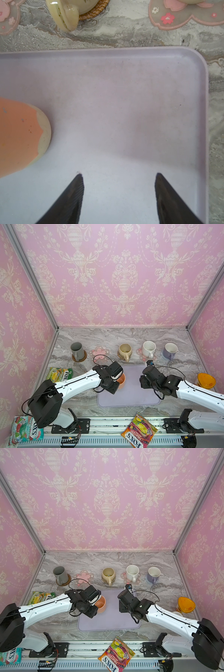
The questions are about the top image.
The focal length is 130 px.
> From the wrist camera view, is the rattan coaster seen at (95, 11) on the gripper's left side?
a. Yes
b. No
a
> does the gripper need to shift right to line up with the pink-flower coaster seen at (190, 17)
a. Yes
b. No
a
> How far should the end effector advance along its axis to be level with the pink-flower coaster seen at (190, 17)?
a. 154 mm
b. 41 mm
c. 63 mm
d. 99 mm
a
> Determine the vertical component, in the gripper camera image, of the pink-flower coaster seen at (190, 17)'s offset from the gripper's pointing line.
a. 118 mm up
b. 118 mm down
a
